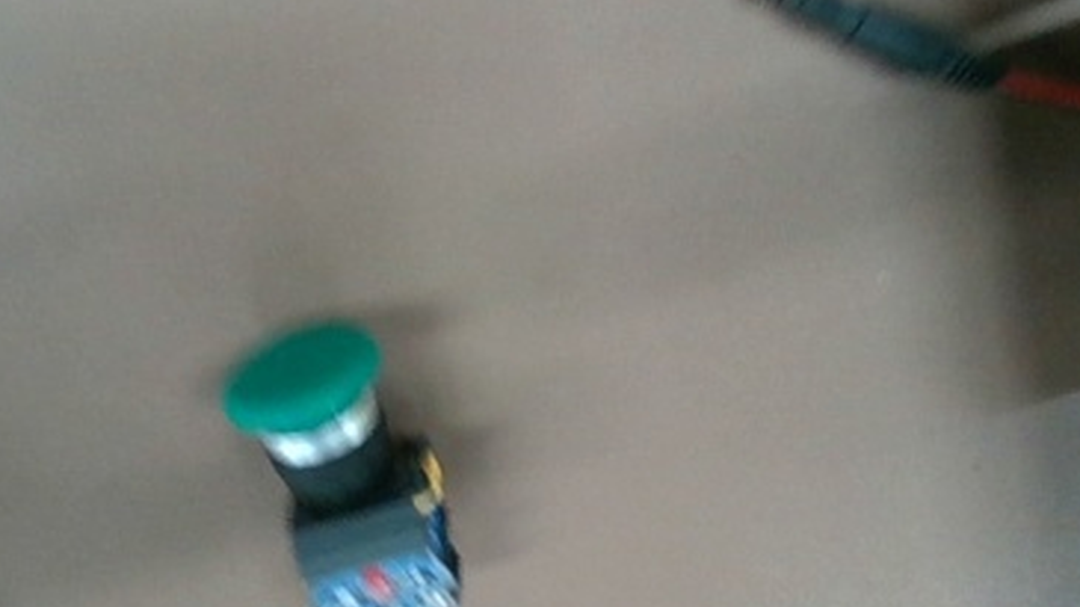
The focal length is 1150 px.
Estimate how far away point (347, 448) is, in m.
0.262
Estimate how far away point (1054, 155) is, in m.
0.267
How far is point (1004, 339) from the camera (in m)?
0.286
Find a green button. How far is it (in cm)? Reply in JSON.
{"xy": [306, 374], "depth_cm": 26.4}
